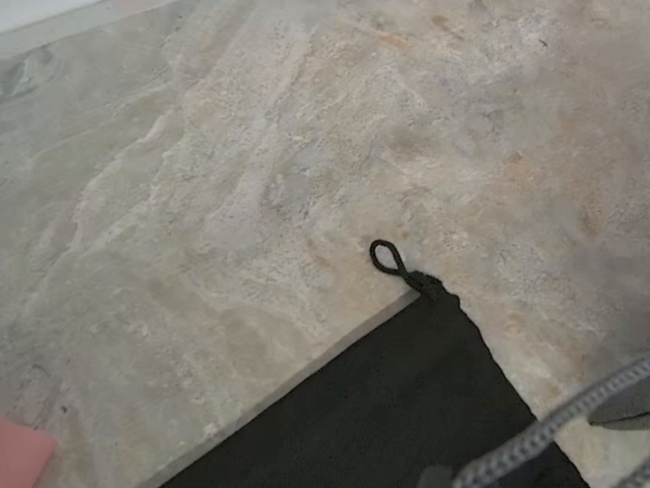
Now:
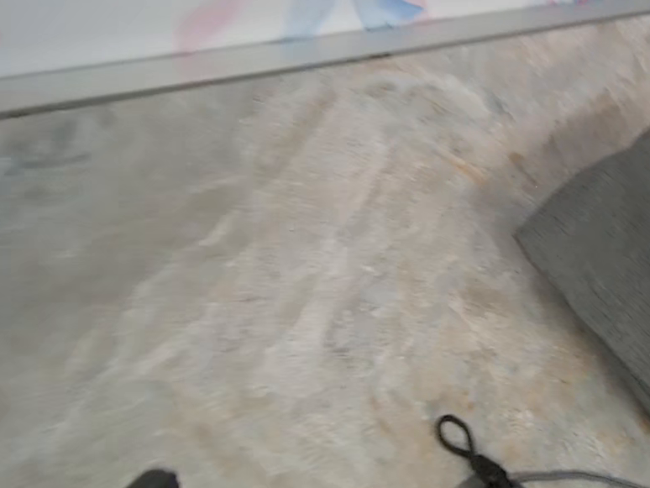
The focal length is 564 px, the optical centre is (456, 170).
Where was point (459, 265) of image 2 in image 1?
[387, 122]
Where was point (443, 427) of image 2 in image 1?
[376, 251]
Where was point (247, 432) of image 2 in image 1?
[195, 281]
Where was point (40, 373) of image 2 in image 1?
[13, 259]
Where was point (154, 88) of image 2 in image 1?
[86, 25]
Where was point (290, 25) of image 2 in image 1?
out of view
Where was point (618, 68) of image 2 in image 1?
out of view
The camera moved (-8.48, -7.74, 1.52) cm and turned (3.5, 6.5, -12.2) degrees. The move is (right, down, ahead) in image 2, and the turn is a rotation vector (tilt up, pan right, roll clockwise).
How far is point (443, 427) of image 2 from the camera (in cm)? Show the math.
Same point in image 1: (376, 251)
Lens distortion: small, but non-square pixels can throw off triangulation
Depth ≈ 30.2 cm
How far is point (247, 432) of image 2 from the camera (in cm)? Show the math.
Same point in image 1: (195, 281)
Lens distortion: small, but non-square pixels can throw off triangulation
Depth ≈ 26.8 cm
